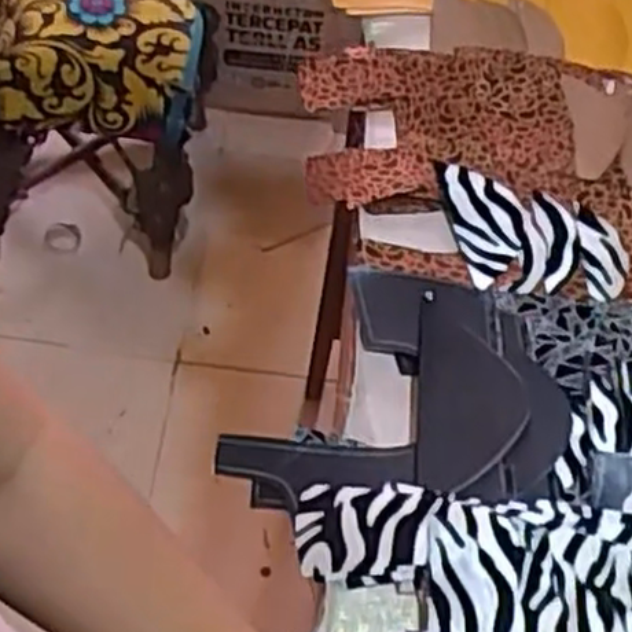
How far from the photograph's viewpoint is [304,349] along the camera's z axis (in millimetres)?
1510

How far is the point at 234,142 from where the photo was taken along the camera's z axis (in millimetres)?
1761

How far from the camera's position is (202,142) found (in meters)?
1.75

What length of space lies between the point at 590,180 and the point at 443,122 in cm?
12.0

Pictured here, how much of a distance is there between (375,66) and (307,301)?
2.516 ft

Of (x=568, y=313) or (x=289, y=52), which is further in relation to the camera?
(x=289, y=52)

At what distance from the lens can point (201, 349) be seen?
1.53 metres

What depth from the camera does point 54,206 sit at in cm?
159.9

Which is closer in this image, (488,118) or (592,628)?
(592,628)

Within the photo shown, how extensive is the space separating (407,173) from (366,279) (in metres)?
0.11

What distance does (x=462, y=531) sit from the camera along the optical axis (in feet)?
1.92

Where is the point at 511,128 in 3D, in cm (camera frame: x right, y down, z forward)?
(15.4, -14.7, 77.1)

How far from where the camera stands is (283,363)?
150.0cm

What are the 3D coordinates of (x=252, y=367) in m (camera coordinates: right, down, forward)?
(-0.096, 0.076, 1.504)

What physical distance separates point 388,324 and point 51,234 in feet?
3.50

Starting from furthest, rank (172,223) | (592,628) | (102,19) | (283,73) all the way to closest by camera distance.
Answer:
(283,73)
(172,223)
(102,19)
(592,628)

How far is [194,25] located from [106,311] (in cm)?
48.0

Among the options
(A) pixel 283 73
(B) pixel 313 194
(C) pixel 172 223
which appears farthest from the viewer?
(A) pixel 283 73

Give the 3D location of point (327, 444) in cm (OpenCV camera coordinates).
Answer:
(0.7, 7.9, 62.4)

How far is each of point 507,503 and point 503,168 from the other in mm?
272

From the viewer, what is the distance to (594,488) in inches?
24.10

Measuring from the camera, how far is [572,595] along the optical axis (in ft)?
1.87

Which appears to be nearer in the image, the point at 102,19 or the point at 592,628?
the point at 592,628
